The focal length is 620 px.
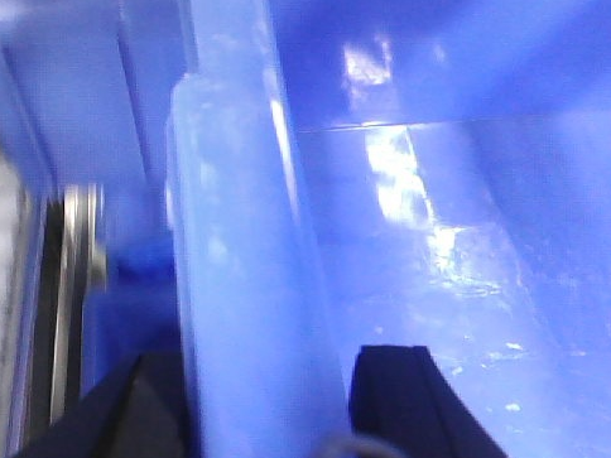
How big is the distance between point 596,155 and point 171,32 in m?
0.236

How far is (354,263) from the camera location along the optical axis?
0.999 ft

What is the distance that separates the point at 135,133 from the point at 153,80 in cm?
6.6

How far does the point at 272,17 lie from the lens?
0.987 ft

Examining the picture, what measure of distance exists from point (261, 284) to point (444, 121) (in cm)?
26.2

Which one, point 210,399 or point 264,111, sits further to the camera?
point 264,111

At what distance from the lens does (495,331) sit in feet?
0.972

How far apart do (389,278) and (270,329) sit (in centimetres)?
20.5

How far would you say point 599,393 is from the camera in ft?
0.949

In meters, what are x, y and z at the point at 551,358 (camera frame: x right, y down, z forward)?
(0.110, 0.058, 0.294)

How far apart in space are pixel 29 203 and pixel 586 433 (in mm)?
427

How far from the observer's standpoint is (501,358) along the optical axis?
0.291 meters

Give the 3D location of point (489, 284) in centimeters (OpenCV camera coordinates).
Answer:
(8.7, 2.6, 30.7)

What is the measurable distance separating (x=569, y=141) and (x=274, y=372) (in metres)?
0.300

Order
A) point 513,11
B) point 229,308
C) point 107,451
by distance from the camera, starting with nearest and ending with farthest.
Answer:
point 107,451 < point 229,308 < point 513,11

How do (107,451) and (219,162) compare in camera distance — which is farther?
(219,162)

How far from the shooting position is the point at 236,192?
0.115 meters

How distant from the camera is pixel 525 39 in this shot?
29.8cm

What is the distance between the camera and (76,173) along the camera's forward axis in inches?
18.49

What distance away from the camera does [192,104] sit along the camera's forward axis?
0.420 feet

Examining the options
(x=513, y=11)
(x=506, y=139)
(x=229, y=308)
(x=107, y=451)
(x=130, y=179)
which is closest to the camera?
(x=107, y=451)

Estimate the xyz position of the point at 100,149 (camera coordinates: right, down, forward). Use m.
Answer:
(-0.149, -0.058, 0.446)

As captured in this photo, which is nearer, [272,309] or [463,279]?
[272,309]
